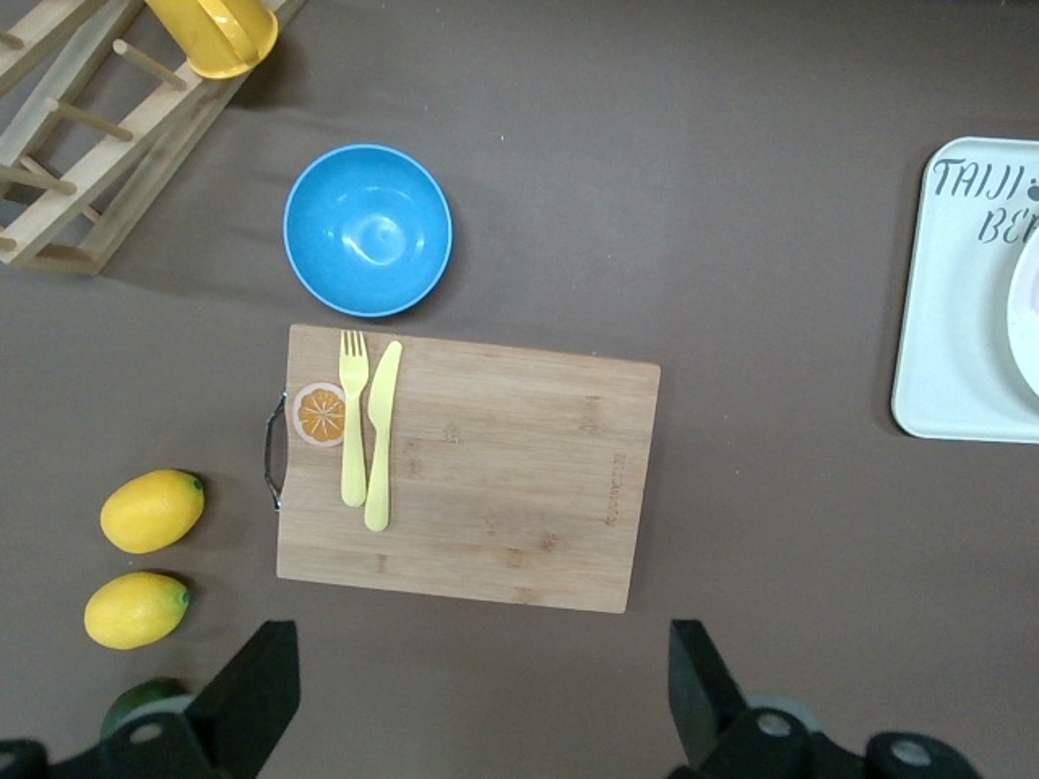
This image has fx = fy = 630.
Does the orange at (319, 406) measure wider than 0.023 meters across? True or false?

True

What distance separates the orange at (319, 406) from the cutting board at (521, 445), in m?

0.183 meters

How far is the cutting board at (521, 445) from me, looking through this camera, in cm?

56.7 centimeters

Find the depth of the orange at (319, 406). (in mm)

557 millimeters

